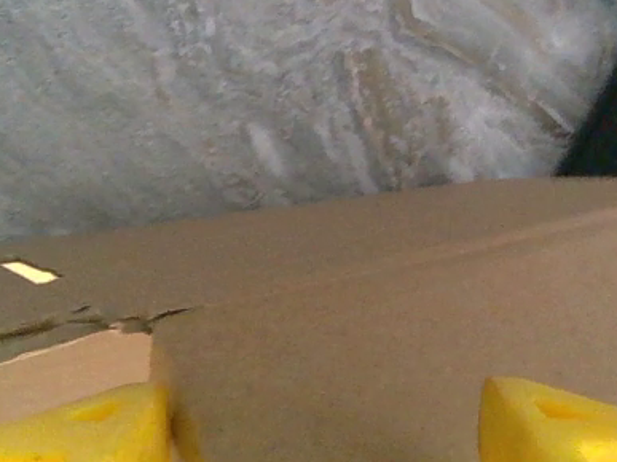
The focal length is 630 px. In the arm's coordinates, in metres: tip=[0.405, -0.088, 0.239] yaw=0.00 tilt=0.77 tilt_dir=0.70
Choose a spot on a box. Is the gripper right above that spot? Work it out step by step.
Box: at (326, 338)
Going straight down, the gripper lands at: (292, 400)
Offset right in the image ≈ 0.012 m
Offset up in the image ≈ 0.007 m
Image right, in the arm's axes = (cos(yaw), sin(yaw)) = (cos(0.00), sin(0.00)) = (1.000, 0.000)
Image up, in the arm's axes = (-sin(yaw), cos(yaw)) = (0.000, 1.000)
Move = offset right · image right + offset up · image up = 0.012 · (1.000, 0.000) + 0.007 · (0.000, 1.000) = (0.012, 0.007) m
New position = tip + move = (0.405, -0.088) + (0.012, 0.007) = (0.417, -0.081) m
Distance to move = √(0.012² + 0.007²) = 0.014 m
Lined up (within 0.02 m)? 0.014 < 0.02, so yes
